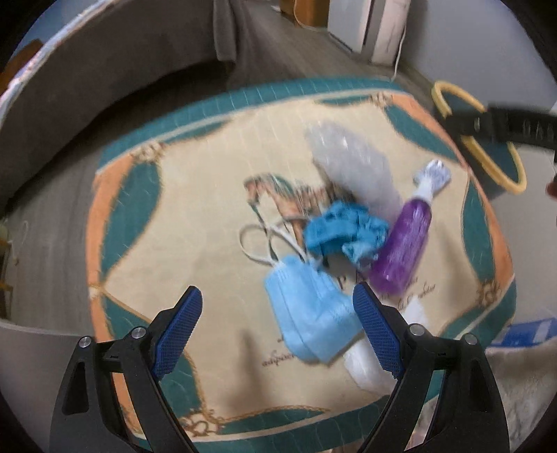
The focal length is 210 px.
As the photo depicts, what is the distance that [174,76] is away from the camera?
26.86 inches

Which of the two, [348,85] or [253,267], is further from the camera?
[348,85]

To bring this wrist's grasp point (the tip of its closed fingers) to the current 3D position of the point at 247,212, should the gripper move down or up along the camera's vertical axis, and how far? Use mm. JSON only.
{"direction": "up", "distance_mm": 51}

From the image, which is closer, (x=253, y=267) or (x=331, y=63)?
(x=253, y=267)

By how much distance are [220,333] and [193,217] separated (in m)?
0.107

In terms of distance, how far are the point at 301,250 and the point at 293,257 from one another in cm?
1.3

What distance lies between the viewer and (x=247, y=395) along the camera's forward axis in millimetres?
134

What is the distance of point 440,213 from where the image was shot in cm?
18.6

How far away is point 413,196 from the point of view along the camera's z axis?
173 mm

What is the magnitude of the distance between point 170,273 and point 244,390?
12.0 centimetres

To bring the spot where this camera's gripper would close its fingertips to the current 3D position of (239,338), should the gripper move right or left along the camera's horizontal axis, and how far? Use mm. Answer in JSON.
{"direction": "left", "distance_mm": 31}

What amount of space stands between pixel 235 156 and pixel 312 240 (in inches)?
4.97

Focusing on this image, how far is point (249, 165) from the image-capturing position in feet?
0.691

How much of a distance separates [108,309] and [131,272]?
0.049 metres

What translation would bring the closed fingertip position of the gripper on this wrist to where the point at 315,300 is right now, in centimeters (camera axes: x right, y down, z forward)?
(2.7, 1.5, 1.5)

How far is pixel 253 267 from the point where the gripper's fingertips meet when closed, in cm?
4.9

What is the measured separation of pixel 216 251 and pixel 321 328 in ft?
0.353

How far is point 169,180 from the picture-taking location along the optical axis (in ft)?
0.670

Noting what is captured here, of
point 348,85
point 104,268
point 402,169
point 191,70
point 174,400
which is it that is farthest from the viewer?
point 191,70

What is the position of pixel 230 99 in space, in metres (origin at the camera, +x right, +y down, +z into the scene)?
(-0.063, -0.169, 0.237)

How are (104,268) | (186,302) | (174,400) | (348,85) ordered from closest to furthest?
(186,302) < (174,400) < (104,268) < (348,85)

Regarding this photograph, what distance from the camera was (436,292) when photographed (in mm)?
158

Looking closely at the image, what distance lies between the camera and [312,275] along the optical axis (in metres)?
0.159

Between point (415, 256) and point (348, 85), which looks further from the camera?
point (348, 85)

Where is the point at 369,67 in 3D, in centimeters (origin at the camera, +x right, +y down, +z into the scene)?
(41.6, -74.5, 71.0)

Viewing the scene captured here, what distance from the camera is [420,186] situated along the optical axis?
17.8 cm

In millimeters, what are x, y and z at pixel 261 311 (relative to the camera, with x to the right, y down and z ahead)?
(-14, 64, 162)
